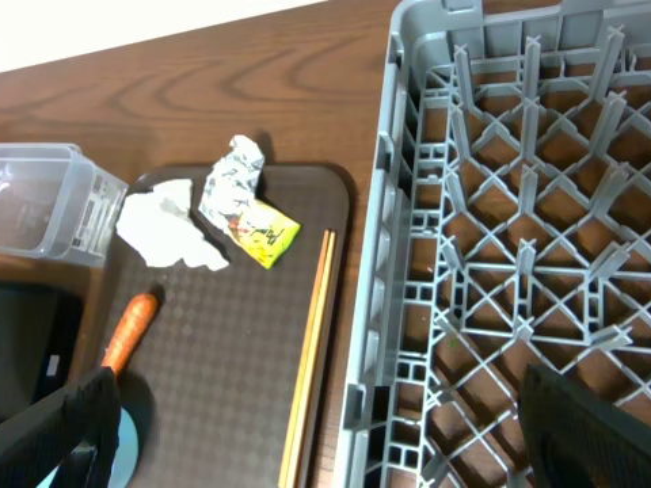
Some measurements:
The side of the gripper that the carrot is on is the left.
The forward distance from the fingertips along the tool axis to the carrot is 0.33 m.
